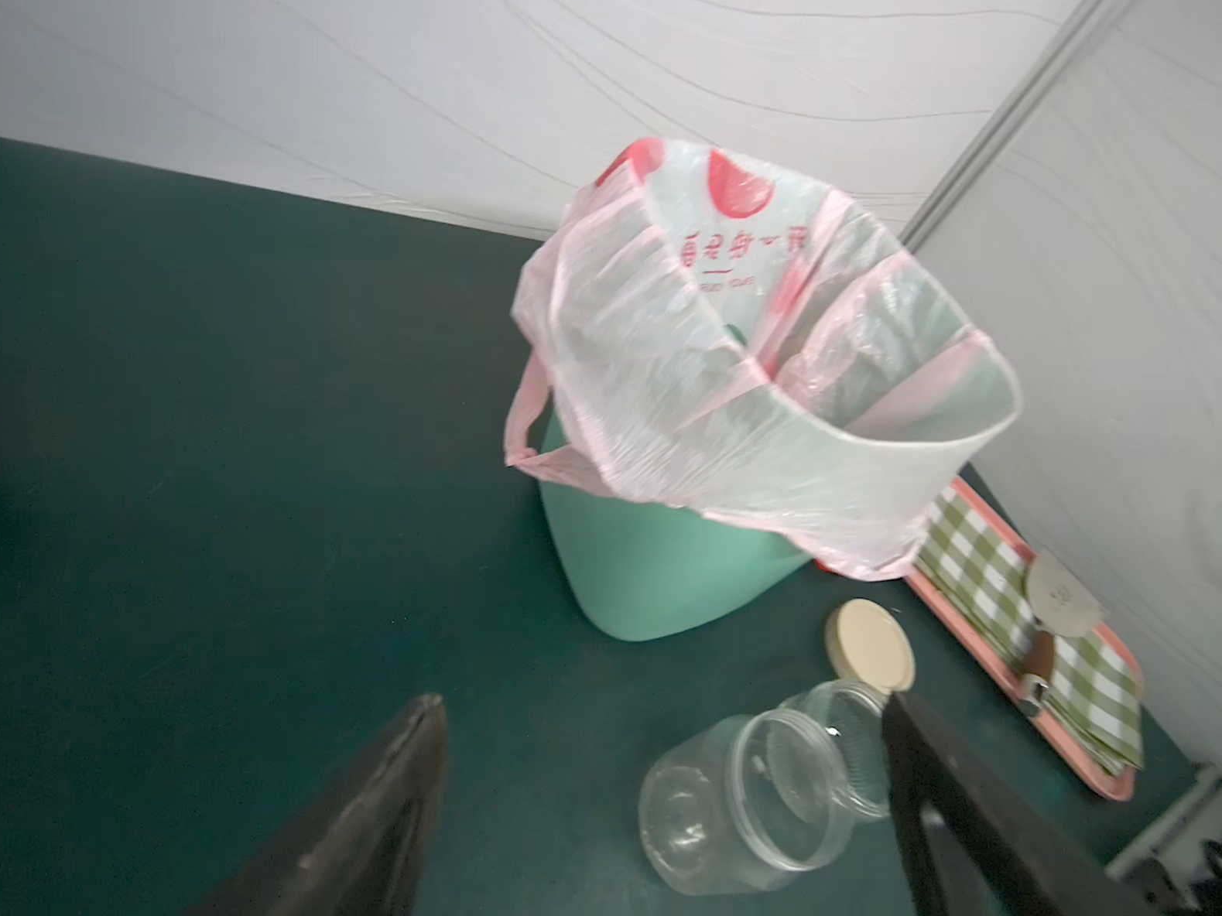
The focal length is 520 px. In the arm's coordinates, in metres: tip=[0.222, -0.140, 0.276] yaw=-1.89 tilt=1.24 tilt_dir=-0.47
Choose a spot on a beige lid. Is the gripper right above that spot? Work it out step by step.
Beige lid: pixel (869, 650)
Spot straight below the gripper: (459, 869)
Error right in the image ≈ 0.308 m
Error up in the image ≈ 0.150 m
Image right, in the arm's axes = (cos(yaw), sin(yaw)) = (cos(-1.89), sin(-1.89)) = (-0.314, -0.949)
Image up, in the arm's axes = (-sin(yaw), cos(yaw)) = (0.949, -0.314)
Move = error right · image right + error up · image up = 0.308 · (-0.314, -0.949) + 0.150 · (0.949, -0.314) = (0.046, -0.339) m
Target = tip + move = (0.222, -0.140) + (0.046, -0.339) = (0.268, -0.479) m
Length of the move = √(0.046² + (-0.339)²) = 0.342 m
Lined up (within 0.02 m)? 0.342 ≥ 0.02, so no
